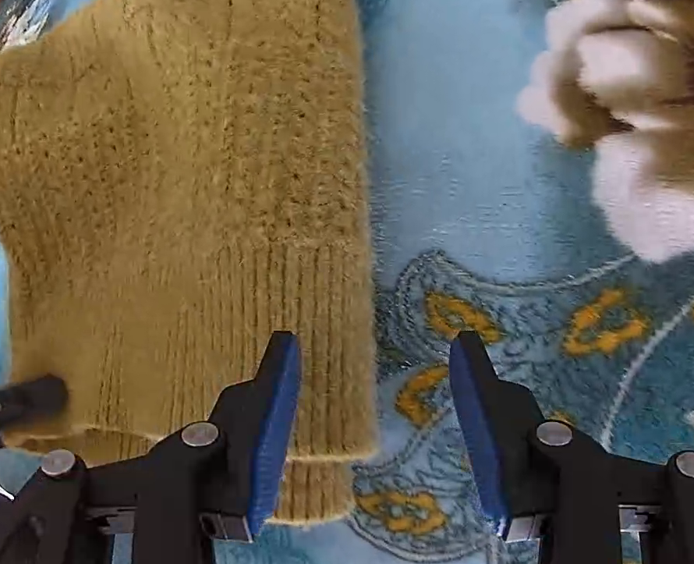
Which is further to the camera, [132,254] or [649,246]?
[132,254]

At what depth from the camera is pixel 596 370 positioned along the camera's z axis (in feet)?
0.481

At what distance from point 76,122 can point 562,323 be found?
0.225 metres

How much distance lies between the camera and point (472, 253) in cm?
17.5

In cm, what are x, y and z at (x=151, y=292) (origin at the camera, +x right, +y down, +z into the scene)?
(-7.6, 0.5, 17.5)

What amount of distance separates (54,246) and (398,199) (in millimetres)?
169

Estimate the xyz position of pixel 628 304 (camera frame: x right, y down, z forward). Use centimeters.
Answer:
(9.6, 1.0, 14.5)

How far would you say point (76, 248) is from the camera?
0.206 m

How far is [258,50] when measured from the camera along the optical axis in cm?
17.1

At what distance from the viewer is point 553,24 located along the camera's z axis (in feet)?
0.565

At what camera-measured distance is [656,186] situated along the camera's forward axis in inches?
5.67

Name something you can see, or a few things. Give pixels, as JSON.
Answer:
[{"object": "sweater", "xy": [186, 168]}]

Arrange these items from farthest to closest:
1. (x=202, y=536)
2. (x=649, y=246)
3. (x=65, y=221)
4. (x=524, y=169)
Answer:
(x=65, y=221) → (x=524, y=169) → (x=649, y=246) → (x=202, y=536)

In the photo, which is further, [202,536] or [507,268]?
[507,268]

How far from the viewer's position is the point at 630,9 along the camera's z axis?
155mm

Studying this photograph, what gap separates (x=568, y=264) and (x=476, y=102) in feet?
0.257

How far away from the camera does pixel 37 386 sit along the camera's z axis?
0.623ft

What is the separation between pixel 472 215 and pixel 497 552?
13.0 centimetres
